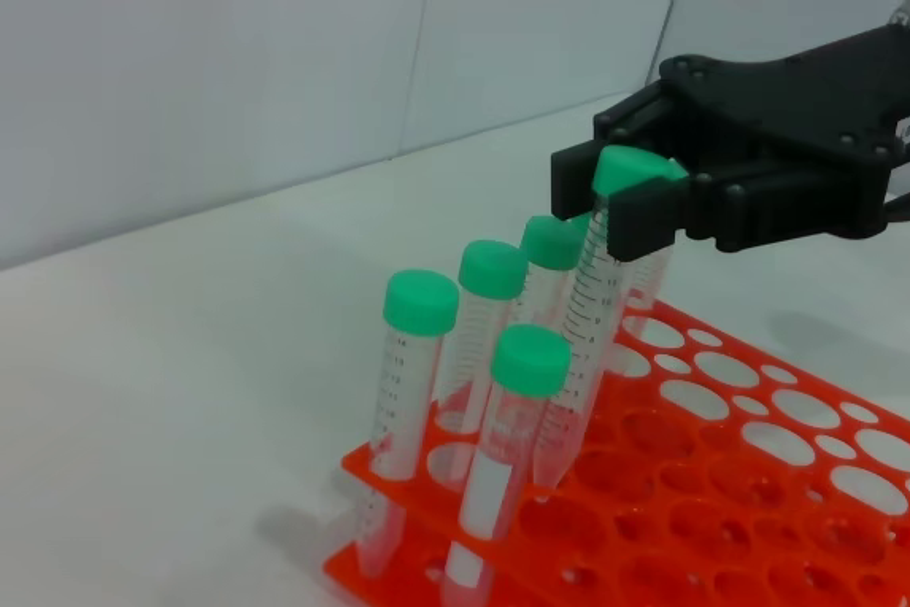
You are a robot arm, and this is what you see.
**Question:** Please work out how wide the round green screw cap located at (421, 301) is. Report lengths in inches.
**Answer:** 0.7 in

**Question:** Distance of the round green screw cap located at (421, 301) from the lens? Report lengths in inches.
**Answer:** 10.0 in

